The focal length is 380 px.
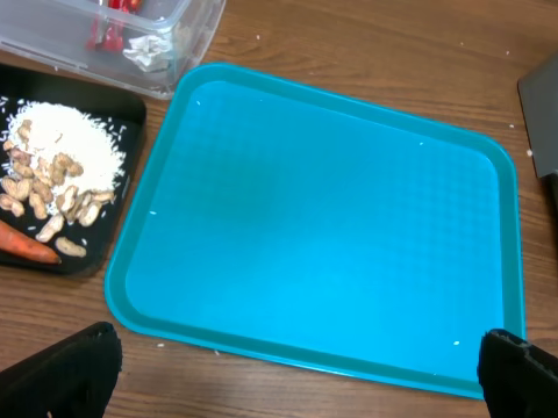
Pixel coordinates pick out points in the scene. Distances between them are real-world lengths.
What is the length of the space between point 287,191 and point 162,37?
0.190 metres

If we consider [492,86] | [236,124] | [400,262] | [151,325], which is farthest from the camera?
[492,86]

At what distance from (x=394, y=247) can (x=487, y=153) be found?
19.0cm

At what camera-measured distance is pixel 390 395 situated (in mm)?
348

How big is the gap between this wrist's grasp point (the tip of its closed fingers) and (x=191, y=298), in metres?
0.278

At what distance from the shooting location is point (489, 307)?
39.1cm

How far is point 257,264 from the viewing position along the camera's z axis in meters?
0.375

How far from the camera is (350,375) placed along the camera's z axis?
337mm

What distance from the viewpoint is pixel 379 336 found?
1.201ft

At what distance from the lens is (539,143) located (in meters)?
0.467

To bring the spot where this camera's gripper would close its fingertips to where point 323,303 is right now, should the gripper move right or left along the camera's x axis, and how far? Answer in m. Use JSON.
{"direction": "right", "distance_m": 0.040}

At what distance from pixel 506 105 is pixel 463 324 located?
12.45 inches

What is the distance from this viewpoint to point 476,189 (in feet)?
1.455

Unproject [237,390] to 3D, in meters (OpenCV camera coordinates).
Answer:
(-0.036, 0.160, 0.333)

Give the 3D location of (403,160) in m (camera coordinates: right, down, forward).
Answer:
(0.150, -0.058, 0.444)

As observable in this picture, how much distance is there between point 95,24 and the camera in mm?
356

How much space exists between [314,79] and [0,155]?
34.3 cm

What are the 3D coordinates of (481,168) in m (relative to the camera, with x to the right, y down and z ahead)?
(0.254, -0.050, 0.456)

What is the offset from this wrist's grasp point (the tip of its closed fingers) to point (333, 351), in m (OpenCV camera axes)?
(0.047, 0.101, 0.260)

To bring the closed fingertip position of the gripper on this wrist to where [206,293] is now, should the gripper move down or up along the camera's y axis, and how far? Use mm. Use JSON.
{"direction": "down", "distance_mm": 45}

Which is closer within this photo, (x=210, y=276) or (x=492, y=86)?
(x=210, y=276)

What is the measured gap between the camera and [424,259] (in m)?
0.402

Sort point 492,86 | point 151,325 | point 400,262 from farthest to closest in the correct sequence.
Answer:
point 492,86
point 400,262
point 151,325

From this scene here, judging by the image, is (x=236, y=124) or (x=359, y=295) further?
(x=236, y=124)

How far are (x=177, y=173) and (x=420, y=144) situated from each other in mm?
289

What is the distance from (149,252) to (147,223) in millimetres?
29

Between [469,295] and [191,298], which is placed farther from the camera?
[469,295]
